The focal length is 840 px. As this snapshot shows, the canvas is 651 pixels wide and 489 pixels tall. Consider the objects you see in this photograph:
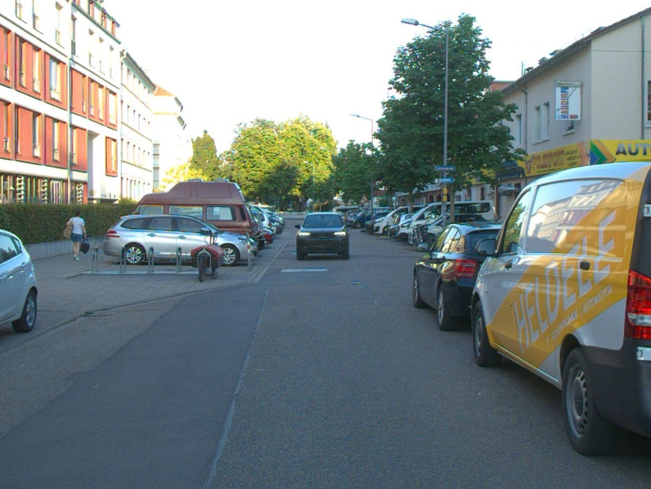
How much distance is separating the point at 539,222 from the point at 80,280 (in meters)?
15.6

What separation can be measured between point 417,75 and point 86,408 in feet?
96.4

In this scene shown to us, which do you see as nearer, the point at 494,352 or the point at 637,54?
the point at 494,352

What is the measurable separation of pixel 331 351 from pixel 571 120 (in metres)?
26.5

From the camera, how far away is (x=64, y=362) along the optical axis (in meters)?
9.61

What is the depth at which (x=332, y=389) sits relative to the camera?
7523 mm

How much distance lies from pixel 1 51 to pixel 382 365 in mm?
38655

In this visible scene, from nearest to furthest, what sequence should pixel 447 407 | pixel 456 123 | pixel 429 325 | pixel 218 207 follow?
1. pixel 447 407
2. pixel 429 325
3. pixel 218 207
4. pixel 456 123

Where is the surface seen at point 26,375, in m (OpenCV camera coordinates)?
(-3.15, 1.31, 8.95)

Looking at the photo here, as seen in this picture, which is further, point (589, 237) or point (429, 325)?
point (429, 325)

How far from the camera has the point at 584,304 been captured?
5.56 metres

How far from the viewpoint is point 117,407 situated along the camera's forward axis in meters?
7.15

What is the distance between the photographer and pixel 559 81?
36690mm

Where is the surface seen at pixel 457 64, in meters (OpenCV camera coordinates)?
(5.52, -7.16, 34.69)

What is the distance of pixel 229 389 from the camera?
7.57 metres

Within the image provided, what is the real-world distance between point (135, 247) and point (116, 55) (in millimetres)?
44866

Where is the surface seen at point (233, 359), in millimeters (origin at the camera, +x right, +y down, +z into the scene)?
(-1003, 1188, 9216)

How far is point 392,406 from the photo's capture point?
696 cm

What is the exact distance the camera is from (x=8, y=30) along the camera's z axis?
140 ft

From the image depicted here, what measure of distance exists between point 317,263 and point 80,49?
118ft

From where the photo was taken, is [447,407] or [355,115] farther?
[355,115]

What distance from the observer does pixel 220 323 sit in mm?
12373

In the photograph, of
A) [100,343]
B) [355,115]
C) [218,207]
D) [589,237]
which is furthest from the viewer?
[355,115]
